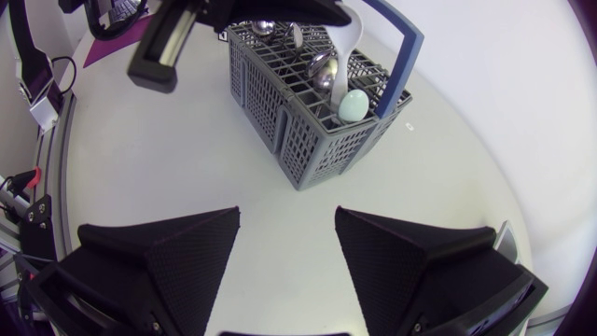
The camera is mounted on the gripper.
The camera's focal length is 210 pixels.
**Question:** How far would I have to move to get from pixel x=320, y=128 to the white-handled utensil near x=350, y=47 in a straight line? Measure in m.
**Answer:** 0.067

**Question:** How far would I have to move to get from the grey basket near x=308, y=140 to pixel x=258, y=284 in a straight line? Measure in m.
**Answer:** 0.159

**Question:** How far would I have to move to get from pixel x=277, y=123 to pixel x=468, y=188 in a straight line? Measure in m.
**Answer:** 0.402

